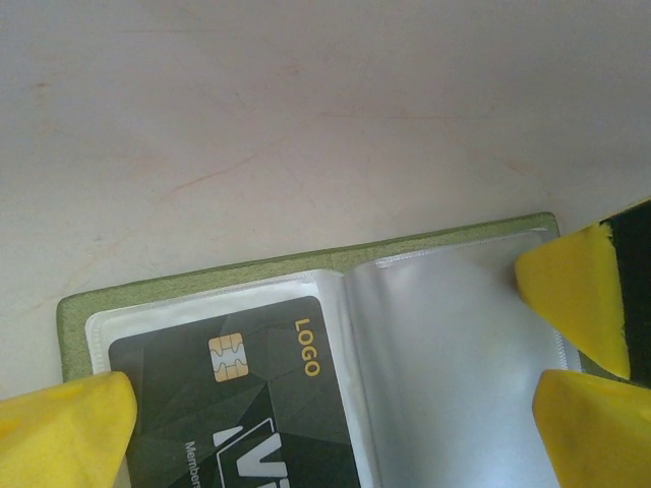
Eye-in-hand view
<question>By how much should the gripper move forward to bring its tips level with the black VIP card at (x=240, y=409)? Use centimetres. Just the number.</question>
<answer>0.7</answer>
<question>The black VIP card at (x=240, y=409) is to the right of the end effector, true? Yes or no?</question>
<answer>no</answer>
